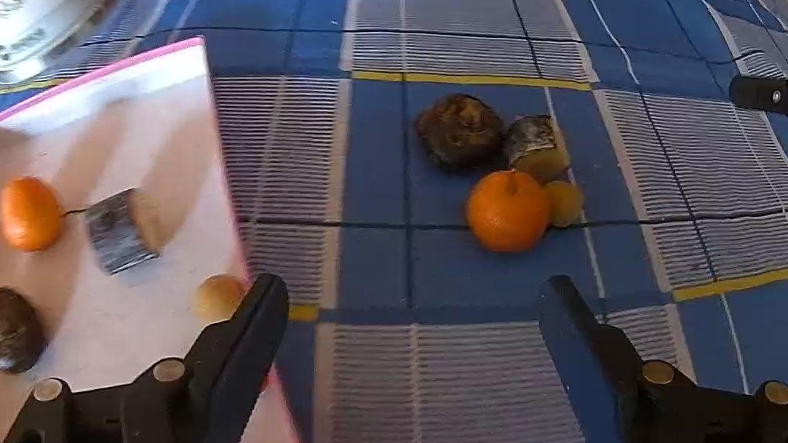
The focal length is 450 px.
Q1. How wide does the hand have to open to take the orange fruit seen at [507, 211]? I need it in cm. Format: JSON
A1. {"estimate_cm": 3.9}

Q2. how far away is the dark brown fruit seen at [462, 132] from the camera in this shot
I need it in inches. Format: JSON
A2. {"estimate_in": 9.2}

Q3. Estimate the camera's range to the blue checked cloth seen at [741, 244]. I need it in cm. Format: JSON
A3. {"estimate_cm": 22.1}

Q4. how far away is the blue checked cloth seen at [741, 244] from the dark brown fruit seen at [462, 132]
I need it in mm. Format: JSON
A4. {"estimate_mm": 192}

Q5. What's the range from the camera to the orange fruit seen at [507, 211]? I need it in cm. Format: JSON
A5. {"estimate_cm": 19.6}

